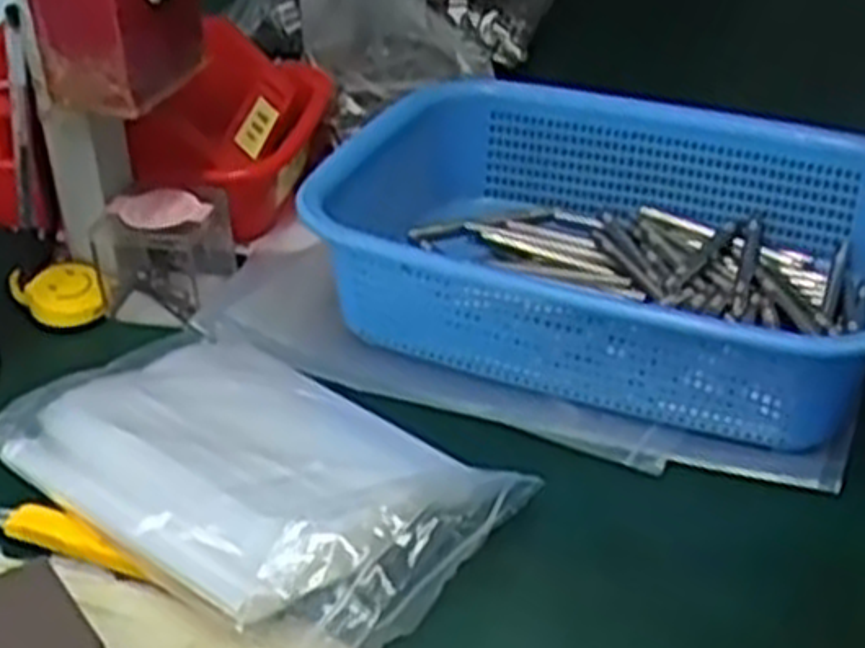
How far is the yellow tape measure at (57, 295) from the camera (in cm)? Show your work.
Edge pixels: (10, 294), (103, 294)
Actual size ≈ 5.0 cm
Size in pixels = 103 - 10 = 93 px
Focal length ≈ 1240 px
Depth = focal length × actual size / size in pixels = 1240 × 5.0 / 93 = 66.7 cm
